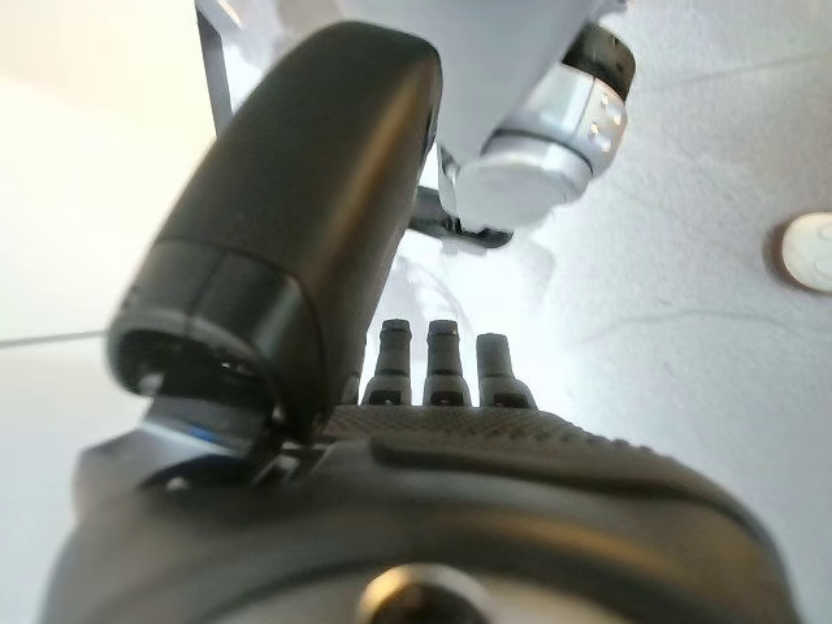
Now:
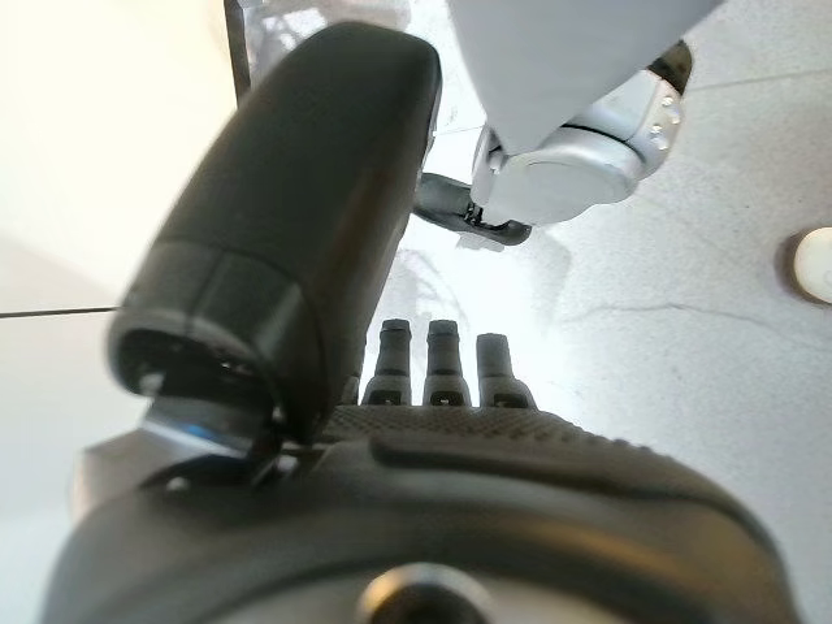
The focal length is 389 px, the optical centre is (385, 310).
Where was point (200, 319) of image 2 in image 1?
on the gripper
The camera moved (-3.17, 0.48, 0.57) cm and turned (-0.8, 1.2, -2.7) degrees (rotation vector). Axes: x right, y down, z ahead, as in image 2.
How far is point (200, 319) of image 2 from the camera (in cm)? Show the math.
In image 1: it moves with the camera, so can't triangulate
Depth by eye ≈ 4.7 cm
